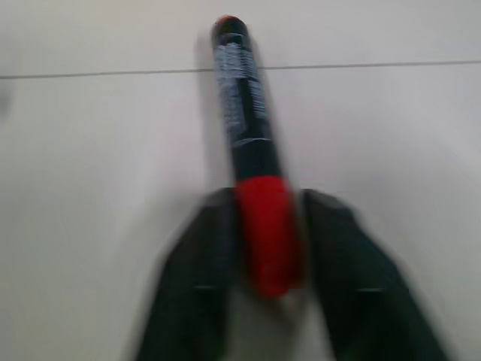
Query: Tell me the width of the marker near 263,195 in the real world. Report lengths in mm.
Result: 15 millimeters.
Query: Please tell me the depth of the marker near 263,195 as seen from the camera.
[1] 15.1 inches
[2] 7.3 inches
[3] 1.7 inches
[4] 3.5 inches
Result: 4
